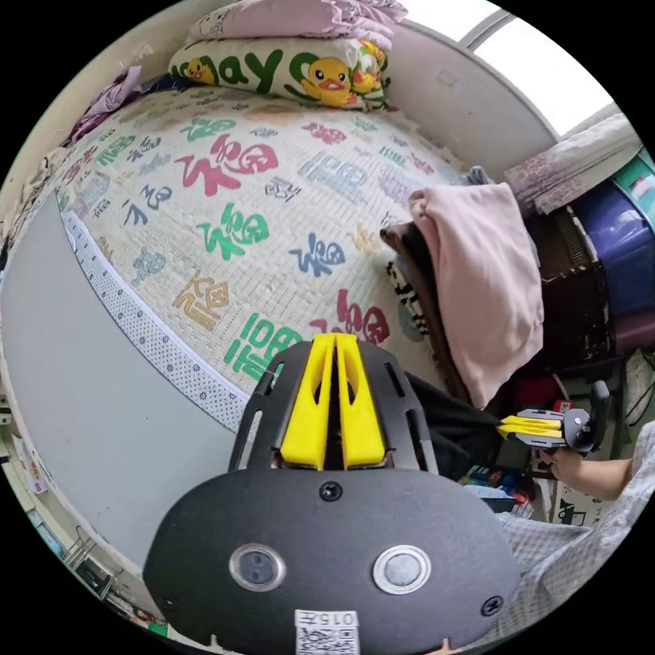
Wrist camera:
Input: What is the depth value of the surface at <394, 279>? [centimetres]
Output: Approximately 34.7 cm.
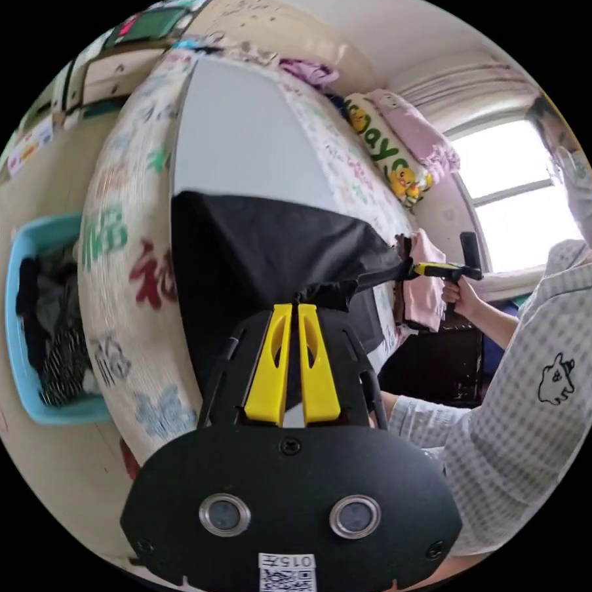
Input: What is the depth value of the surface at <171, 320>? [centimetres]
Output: Approximately 21.6 cm.
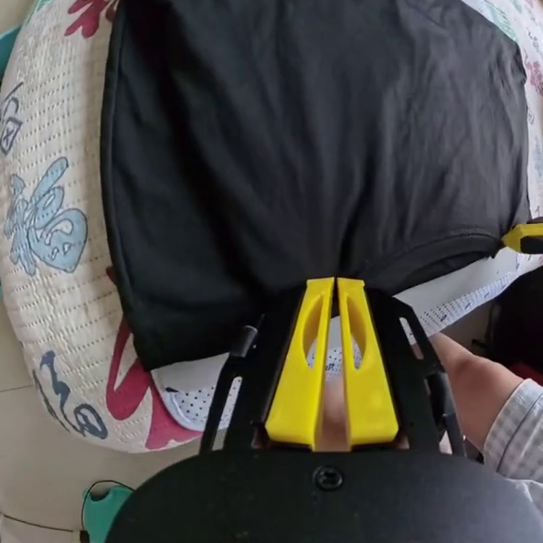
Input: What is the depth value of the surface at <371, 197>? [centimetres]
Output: Approximately 16.7 cm.
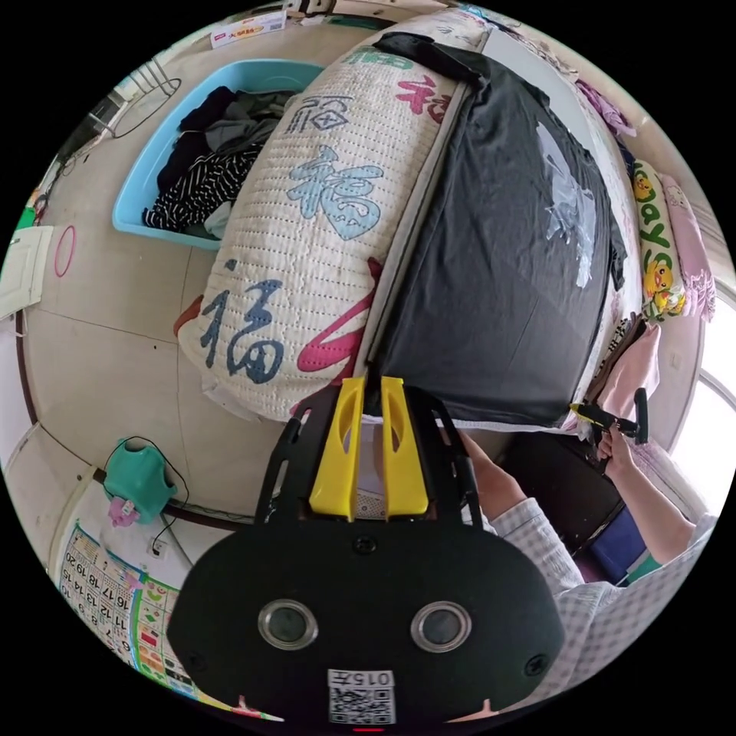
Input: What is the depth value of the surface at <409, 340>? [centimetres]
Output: Approximately 18.7 cm.
